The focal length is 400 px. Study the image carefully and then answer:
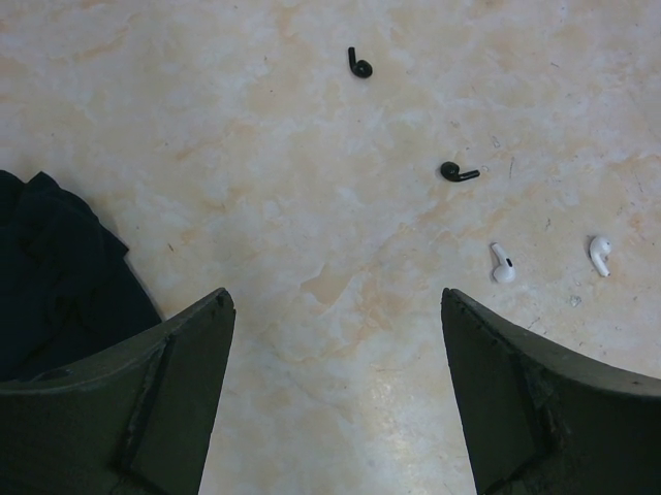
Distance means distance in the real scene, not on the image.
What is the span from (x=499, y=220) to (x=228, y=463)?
29.2 centimetres

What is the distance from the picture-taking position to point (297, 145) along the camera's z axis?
34.8 cm

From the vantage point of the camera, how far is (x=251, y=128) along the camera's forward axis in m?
0.352

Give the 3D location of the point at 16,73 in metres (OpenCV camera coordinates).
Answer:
(-0.293, -0.160, 0.366)

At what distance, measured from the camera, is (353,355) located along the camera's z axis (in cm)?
32.2

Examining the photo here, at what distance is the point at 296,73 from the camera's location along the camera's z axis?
358 millimetres

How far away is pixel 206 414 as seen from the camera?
0.119 m

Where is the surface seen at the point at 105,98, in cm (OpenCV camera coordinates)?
(-20.7, -13.5, 36.0)

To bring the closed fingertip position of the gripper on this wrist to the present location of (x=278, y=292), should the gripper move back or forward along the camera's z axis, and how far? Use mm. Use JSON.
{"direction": "forward", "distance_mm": 181}

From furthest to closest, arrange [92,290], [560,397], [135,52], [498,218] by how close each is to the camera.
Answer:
[135,52]
[498,218]
[92,290]
[560,397]

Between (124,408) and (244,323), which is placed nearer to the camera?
(124,408)

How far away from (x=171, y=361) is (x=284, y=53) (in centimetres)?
33.4

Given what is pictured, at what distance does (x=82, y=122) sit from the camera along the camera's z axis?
0.357 m

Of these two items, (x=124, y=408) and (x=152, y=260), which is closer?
(x=124, y=408)

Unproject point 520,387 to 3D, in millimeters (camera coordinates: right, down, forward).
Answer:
(39, 29, 84)

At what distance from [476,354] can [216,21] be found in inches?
14.99

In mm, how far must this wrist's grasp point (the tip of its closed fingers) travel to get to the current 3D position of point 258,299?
193

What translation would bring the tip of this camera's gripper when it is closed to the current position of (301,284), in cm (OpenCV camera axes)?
(-2.9, 1.0, 18.1)

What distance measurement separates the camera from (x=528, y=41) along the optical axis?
0.356 metres

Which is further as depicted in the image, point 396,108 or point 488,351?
point 396,108

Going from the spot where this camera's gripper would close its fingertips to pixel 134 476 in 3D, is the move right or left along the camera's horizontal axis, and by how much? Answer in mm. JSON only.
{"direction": "left", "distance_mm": 41}

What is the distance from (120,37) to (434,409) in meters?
0.427

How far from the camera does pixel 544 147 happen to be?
341 mm

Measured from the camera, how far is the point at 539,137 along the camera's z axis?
342 millimetres

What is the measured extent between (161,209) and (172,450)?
283 mm

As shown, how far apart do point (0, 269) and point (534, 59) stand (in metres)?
0.449

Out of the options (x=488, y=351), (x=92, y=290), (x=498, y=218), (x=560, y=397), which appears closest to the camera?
(x=560, y=397)
